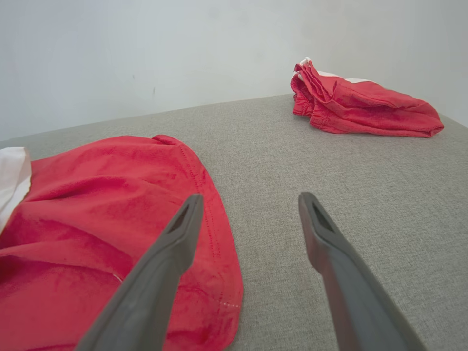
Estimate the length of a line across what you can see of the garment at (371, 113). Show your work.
True span ≈ 19.7 cm
Edge pixels: (290, 84), (431, 136)
Span in pixels = √((431 − 290)² + (136 − 84)²) = 150 px
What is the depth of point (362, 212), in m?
0.20
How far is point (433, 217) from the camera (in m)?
0.19
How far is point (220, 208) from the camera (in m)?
0.21
